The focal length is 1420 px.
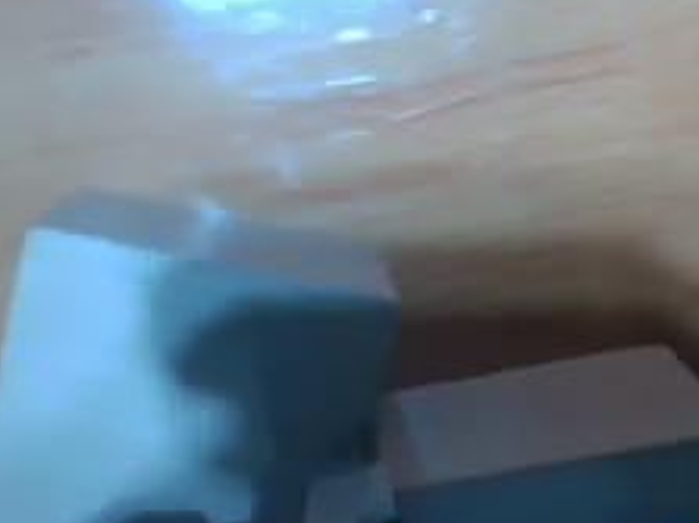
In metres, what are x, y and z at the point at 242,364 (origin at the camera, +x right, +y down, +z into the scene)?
(-0.016, 0.016, 0.216)

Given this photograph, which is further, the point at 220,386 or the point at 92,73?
the point at 92,73

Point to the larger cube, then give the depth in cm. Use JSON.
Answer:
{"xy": [111, 405], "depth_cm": 22.2}

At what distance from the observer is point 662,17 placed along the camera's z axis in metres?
0.281

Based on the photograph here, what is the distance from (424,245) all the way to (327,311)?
74mm

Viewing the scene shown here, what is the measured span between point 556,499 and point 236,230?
4.13 inches

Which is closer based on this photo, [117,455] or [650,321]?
[117,455]

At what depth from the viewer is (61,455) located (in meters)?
0.223

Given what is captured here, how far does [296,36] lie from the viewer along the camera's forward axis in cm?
27.8

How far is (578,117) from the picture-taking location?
28.2 cm

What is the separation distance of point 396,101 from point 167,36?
47 mm

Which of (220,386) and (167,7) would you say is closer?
(220,386)

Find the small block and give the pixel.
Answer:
[572, 452]

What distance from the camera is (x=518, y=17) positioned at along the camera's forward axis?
279 mm

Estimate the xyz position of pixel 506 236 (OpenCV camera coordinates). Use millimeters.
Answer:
(31, -5, 285)

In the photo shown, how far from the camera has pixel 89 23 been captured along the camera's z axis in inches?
10.84

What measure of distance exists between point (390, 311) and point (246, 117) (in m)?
0.081

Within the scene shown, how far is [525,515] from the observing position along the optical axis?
0.172m

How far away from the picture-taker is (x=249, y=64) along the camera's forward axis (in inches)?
10.94
